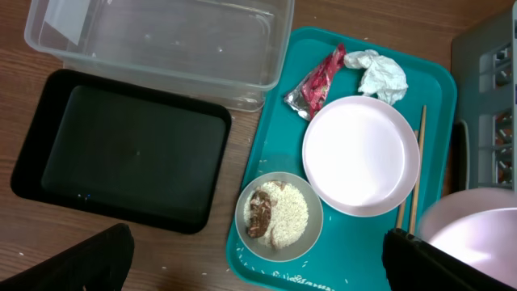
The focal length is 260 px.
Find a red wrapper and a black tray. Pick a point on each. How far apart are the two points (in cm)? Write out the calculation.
Red wrapper: pixel (313, 88), depth ~ 40.7 cm
Black tray: pixel (121, 157), depth ~ 39.4 cm
Gap in the image plane ~ 31.0 cm
Depth gap = 40.7 - 39.4 = 1.3 cm
Straight-line distance = sqrt(gap in the image plane**2 + depth gap**2) = sqrt(31.0**2 + 1.3**2) = 31.0 cm
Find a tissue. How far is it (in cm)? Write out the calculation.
Location: (383, 81)
Opposite edges: (344, 60), (405, 91)
Span in pixels = sqrt((405 - 344)**2 + (91 - 60)**2) = 68 px
Actual span ~ 10.6 cm
Depth = focal length * actual span / span in pixels = 260 * 10.6 / 68 = 40.5 cm
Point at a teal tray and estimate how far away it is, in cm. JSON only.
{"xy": [340, 266], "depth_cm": 39.4}
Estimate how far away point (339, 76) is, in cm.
43.7
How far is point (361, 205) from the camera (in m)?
0.41
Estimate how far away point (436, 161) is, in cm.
42.4
